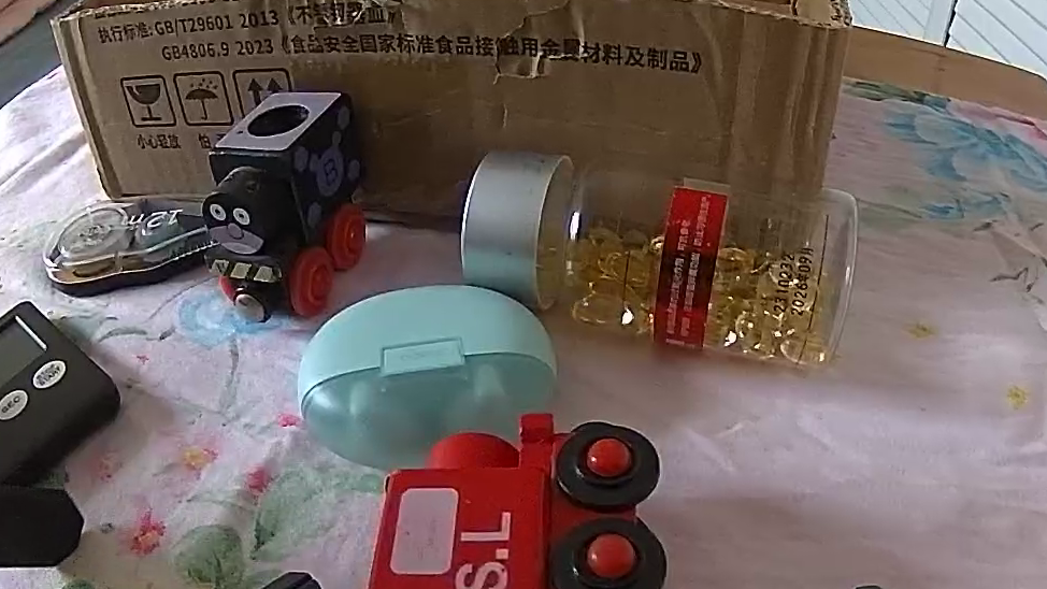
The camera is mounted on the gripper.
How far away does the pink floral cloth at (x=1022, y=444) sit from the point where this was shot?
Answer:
18.3 cm
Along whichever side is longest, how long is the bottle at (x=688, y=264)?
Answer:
9.3 cm
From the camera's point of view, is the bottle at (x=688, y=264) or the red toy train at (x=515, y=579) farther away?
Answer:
the bottle
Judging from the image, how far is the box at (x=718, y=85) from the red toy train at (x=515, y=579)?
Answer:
13.4 cm
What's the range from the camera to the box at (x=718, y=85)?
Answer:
19.0 cm
